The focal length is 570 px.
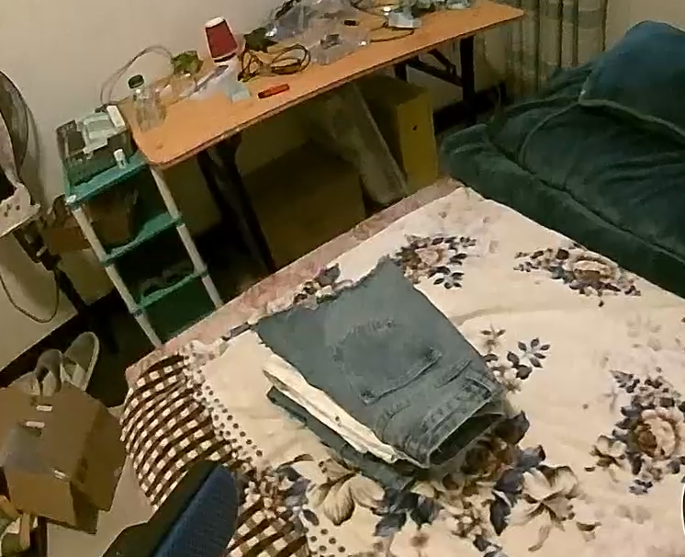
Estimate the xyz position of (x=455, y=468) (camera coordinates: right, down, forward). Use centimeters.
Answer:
(15.9, 27.6, 78.3)

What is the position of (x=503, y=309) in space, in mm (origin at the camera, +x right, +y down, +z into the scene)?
(284, 54, 976)

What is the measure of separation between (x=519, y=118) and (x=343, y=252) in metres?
0.493

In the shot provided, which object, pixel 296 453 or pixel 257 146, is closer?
pixel 296 453

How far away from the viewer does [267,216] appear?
1.782 m

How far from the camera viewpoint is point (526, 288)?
1000 millimetres

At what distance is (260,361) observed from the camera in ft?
3.332

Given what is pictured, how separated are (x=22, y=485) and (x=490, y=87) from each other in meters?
2.330

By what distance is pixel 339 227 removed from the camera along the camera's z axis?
1.914 meters

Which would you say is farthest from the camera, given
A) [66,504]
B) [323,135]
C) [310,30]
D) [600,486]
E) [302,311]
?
[323,135]

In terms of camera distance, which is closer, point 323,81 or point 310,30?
point 323,81

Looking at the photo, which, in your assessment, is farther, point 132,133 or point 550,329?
point 132,133

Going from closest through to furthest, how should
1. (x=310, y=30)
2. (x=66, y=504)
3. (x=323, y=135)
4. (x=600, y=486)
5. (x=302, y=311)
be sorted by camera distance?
(x=600, y=486), (x=302, y=311), (x=66, y=504), (x=310, y=30), (x=323, y=135)

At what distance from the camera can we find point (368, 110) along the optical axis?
1767 millimetres

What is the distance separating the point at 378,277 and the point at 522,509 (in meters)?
0.409

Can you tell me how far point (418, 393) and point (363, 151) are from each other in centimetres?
127.5

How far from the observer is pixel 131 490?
1.419m

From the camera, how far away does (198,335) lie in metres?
1.149

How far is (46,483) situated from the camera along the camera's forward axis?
4.221 ft

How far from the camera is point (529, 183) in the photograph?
1135mm

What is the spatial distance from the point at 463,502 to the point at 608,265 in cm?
54.5

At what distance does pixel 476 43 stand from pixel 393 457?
2.047m

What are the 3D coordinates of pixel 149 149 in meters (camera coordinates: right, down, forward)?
(-0.481, -0.312, 1.312)
